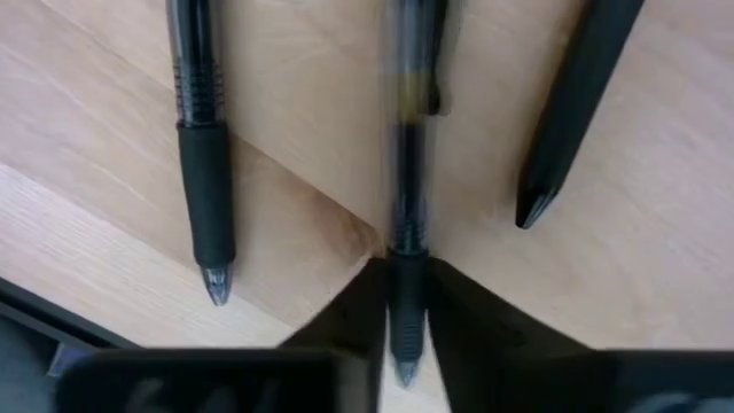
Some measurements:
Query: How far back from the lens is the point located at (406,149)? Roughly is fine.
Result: Approx. 8 centimetres.
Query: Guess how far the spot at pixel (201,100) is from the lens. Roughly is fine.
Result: Approx. 8 centimetres.
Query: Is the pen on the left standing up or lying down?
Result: lying down
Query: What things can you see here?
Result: I can see several dark pens, a light wooden surface and a black gripper.
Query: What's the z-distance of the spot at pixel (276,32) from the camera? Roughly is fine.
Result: Approx. 7 centimetres.
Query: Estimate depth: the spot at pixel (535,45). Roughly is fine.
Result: Approx. 7 centimetres.
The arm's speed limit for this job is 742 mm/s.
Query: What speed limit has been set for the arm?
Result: The arm's speed limit is 742 mm/s.
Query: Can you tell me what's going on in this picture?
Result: A dark gripper is positioned around a blurry pen above a light wooden surface, with other dark pens nearby.
